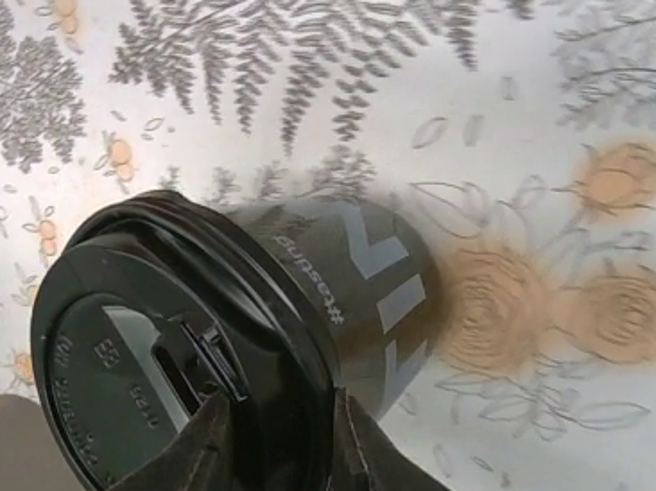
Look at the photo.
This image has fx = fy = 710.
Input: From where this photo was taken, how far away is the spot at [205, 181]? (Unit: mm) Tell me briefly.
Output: Depth: 263 mm.
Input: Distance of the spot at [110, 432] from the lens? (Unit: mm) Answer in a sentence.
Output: The depth is 163 mm.
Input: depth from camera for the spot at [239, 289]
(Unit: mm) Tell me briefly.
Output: Roughly 136 mm.
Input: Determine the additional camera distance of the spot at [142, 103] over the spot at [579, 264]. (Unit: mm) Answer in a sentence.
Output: The spot at [142, 103] is 64 mm farther back.
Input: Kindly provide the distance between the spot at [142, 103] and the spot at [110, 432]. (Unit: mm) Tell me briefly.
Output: About 146 mm, straight-line.
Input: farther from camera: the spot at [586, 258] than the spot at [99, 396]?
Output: Yes
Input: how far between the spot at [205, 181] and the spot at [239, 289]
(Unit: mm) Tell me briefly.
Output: ~134 mm
